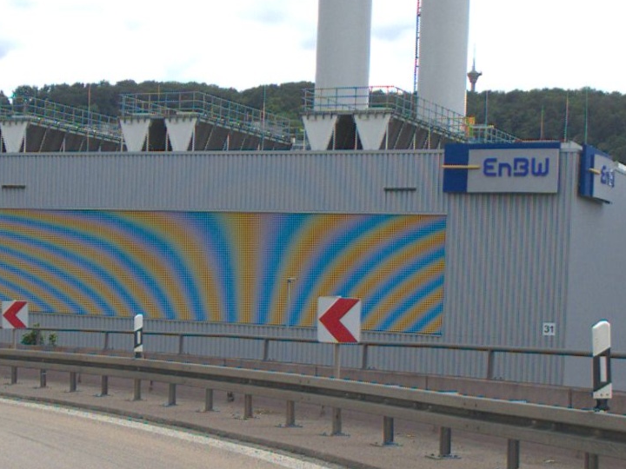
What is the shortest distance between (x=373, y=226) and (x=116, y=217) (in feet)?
44.3

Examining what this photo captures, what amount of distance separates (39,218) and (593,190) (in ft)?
90.0

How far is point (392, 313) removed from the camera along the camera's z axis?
62.6 meters

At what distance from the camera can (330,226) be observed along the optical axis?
210 ft

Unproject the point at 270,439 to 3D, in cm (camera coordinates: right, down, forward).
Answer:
(-48, 221, 1579)

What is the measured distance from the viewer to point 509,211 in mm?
60691

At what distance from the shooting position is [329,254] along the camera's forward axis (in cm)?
6386

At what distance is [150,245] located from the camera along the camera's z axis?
2667 inches

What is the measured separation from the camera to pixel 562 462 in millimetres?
13089

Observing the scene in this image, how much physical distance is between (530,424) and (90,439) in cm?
723

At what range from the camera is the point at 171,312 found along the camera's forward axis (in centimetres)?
6700

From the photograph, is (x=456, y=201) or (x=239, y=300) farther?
(x=239, y=300)

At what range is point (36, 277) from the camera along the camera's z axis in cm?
7029

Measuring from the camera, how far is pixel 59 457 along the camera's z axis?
1514 centimetres

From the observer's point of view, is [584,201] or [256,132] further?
[256,132]

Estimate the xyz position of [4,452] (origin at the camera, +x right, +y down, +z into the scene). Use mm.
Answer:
(-3504, 2364, 15679)

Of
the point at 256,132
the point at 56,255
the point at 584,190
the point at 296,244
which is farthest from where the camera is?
the point at 256,132

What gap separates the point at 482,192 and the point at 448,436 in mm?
45487

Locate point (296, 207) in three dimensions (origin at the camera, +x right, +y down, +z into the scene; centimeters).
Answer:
(-81, -119, 6470)

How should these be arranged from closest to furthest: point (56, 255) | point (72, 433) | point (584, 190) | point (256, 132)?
1. point (72, 433)
2. point (584, 190)
3. point (56, 255)
4. point (256, 132)

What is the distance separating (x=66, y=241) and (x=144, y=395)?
4744 cm

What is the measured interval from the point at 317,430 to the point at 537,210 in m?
44.5

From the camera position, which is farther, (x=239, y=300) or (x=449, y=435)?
(x=239, y=300)
